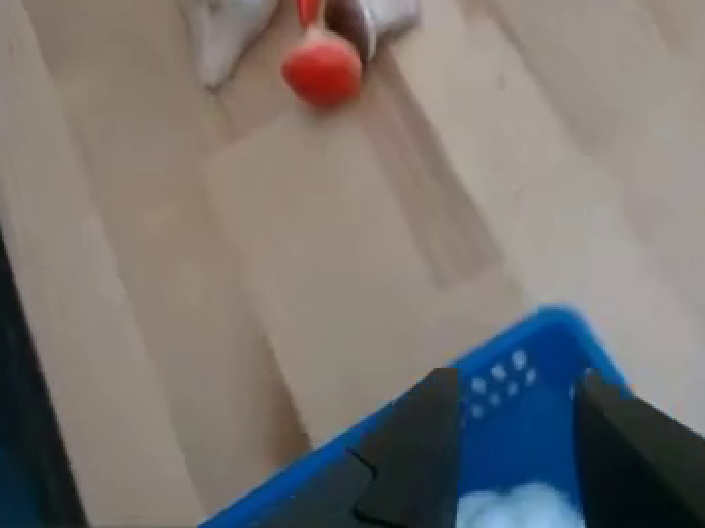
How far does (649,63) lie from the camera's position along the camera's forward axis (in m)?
0.236

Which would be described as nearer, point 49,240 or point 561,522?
point 561,522

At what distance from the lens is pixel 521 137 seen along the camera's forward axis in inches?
9.66

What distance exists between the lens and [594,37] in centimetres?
24.6

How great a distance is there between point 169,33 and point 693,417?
26.9cm

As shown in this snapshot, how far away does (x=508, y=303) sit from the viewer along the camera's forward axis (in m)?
0.231

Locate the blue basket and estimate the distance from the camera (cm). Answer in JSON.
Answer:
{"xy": [508, 370], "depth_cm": 18.4}

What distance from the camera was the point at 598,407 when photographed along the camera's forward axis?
8.5cm

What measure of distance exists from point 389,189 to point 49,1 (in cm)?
20.0

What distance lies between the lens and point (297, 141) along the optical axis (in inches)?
10.88

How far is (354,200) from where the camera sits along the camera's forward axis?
0.857 feet

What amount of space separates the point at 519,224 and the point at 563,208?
0.057 feet

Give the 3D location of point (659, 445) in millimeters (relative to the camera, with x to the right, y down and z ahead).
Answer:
(36, 21, 72)

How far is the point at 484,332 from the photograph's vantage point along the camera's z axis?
231mm

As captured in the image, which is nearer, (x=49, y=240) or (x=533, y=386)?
(x=533, y=386)

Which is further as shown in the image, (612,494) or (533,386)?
(533,386)

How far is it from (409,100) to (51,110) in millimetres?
166

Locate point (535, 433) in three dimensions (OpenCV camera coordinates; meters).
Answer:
(0.061, 0.057, 0.212)
